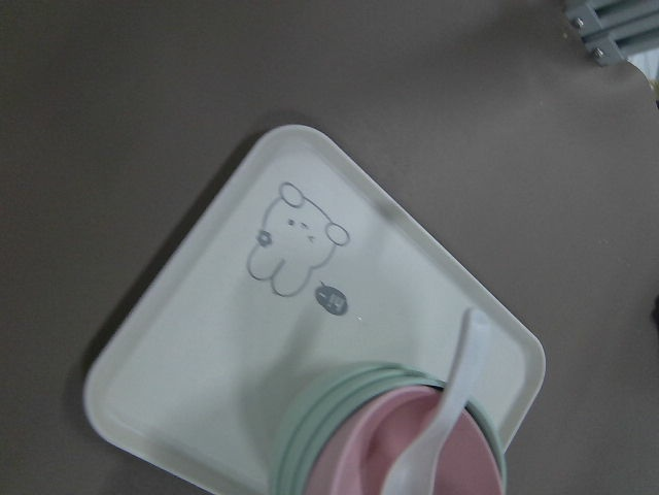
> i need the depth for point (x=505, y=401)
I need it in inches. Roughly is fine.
Somewhere near 16 inches.
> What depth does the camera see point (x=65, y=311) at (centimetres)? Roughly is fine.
It's roughly 26 centimetres from the lens.
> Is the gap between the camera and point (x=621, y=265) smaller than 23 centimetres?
No
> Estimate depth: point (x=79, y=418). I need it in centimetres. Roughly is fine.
It's roughly 27 centimetres from the lens.
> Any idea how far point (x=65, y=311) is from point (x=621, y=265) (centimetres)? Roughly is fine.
My estimate is 47 centimetres.
